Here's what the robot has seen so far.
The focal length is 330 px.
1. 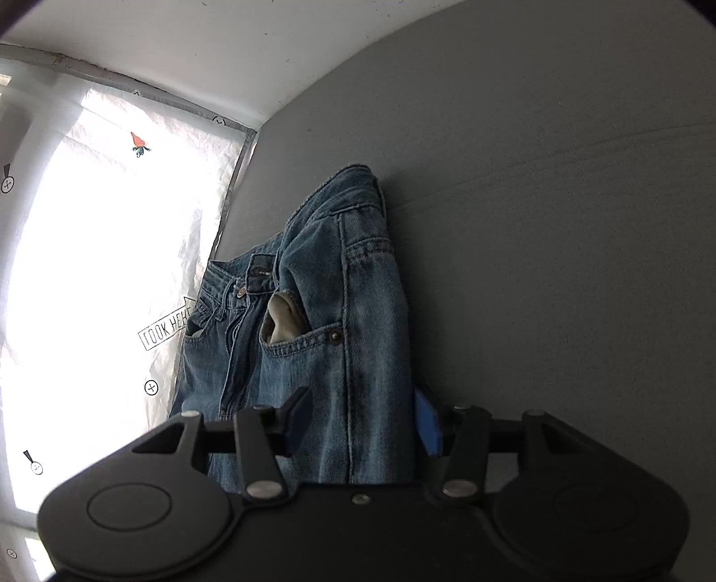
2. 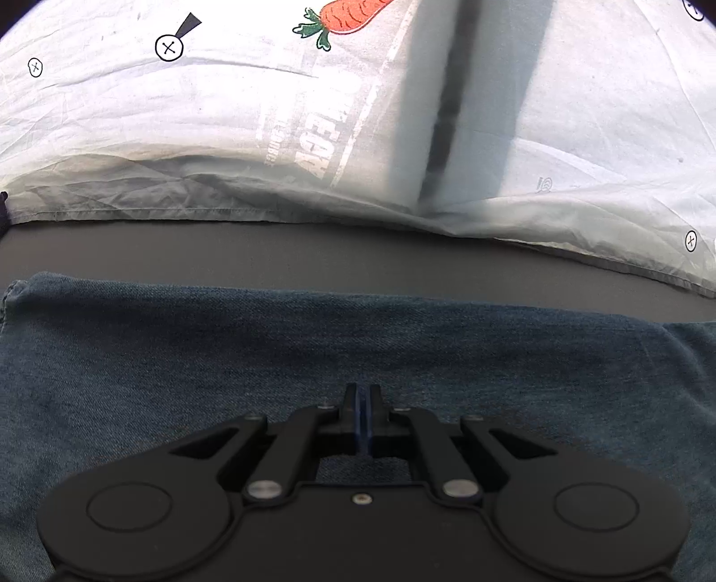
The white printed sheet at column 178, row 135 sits 10 inches from the camera.
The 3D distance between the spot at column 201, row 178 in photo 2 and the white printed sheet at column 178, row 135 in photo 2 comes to 2 inches.
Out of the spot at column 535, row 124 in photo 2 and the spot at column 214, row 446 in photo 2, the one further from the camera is the spot at column 535, row 124 in photo 2.
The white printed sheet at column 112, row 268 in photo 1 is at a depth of 17 inches.
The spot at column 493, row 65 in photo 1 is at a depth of 7 inches.
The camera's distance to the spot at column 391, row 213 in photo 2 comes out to 10 inches.
